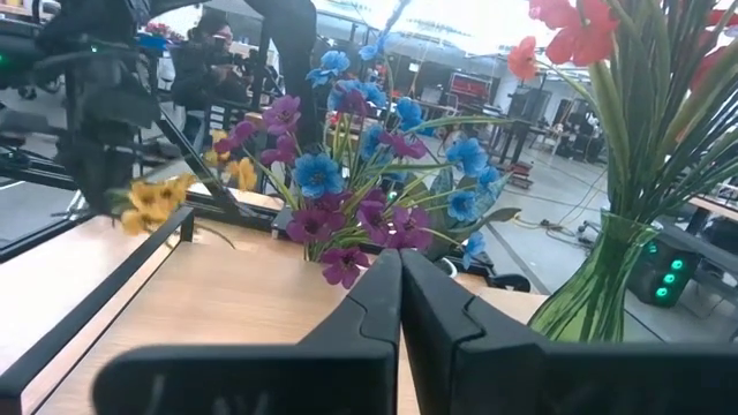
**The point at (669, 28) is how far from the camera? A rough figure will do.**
Around 8 inches

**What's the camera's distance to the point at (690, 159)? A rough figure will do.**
Around 8 inches

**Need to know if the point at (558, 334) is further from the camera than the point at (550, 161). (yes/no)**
No

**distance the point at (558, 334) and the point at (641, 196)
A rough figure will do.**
Around 4 inches

